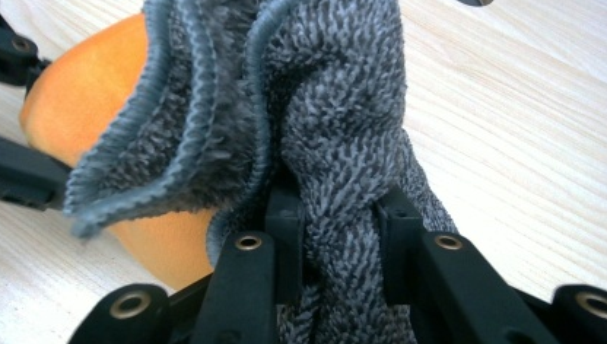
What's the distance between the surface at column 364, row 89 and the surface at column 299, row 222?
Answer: 3.4 cm or so.
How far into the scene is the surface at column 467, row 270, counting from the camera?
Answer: I'd say 6.2 cm.
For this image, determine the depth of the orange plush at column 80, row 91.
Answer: Around 8.5 cm.
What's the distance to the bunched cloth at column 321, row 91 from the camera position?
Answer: The depth is 7.3 cm.
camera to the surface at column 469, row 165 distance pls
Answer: The depth is 22.1 cm.
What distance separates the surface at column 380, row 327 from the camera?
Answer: Looks like 7.6 cm.
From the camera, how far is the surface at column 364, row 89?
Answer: Roughly 7.3 cm.
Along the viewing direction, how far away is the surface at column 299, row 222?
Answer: 7.4 cm.
